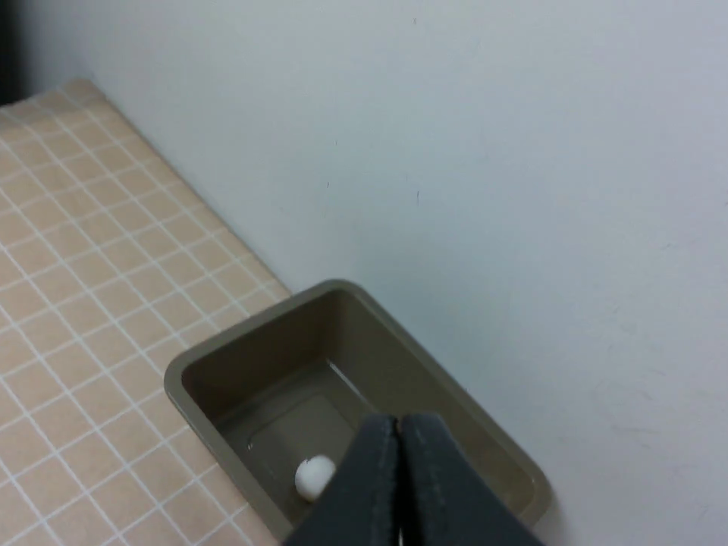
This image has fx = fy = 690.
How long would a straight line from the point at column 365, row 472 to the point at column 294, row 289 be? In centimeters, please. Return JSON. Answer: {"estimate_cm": 72.2}
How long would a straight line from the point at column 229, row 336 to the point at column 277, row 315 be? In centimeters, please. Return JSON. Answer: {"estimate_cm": 5.3}
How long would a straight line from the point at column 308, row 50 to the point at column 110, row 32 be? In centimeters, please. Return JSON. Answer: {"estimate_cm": 37.9}
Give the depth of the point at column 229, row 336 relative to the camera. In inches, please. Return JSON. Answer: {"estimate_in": 25.0}
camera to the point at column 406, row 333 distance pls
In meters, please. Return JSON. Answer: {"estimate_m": 0.689}
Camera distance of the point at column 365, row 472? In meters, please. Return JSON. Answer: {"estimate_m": 0.092}
